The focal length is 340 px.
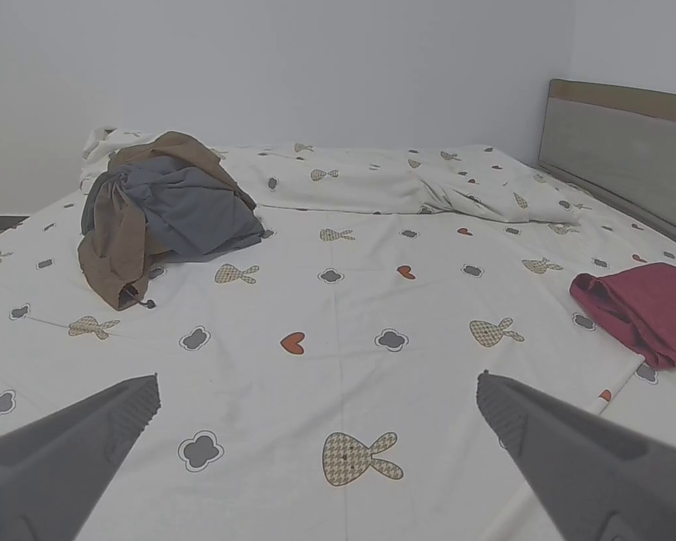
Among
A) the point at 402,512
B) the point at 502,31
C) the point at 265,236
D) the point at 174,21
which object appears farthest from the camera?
the point at 502,31

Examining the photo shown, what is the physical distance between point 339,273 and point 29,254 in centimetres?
70.4

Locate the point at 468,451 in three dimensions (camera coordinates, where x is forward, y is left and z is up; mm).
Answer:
(343, -140, -197)

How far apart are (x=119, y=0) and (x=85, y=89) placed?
1.366 ft

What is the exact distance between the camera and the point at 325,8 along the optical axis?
106.5cm

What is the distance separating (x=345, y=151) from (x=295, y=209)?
0.497 metres

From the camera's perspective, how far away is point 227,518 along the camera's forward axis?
0.272m

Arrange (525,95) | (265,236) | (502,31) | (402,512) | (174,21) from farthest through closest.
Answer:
(525,95)
(502,31)
(174,21)
(265,236)
(402,512)

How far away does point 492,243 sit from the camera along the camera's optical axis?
77.6 cm

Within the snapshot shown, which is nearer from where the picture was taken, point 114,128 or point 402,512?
point 402,512

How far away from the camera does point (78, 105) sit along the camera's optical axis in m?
1.144

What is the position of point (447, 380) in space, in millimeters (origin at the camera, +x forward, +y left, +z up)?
(431, -139, -143)

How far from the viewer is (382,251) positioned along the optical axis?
726 millimetres

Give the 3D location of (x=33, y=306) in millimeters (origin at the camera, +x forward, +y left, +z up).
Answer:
(473, 528, -84)

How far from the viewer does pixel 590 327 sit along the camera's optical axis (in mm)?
509

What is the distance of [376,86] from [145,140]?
3.111 ft

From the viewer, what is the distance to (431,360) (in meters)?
0.462

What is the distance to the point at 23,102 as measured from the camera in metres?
1.094

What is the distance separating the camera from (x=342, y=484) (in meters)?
0.314

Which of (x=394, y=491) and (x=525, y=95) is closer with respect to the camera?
(x=394, y=491)

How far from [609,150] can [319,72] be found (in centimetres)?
116.0

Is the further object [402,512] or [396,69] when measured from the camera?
[396,69]

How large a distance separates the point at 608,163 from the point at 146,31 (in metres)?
1.876
